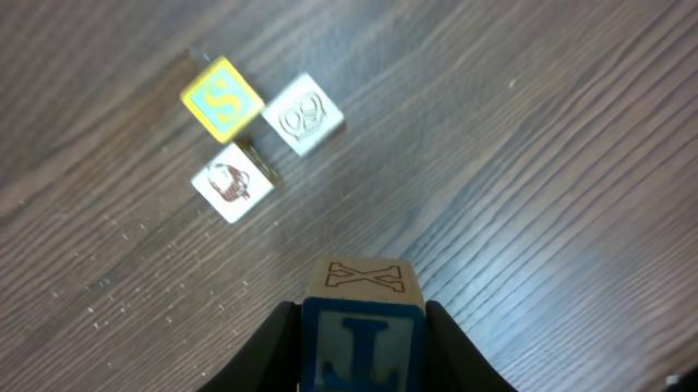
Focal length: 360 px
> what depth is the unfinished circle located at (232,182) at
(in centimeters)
17.7 cm
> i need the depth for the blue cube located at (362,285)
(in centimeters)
8.7 cm
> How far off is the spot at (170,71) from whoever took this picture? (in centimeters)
19.5 cm
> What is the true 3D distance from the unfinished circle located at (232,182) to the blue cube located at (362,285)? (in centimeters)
11.3 cm
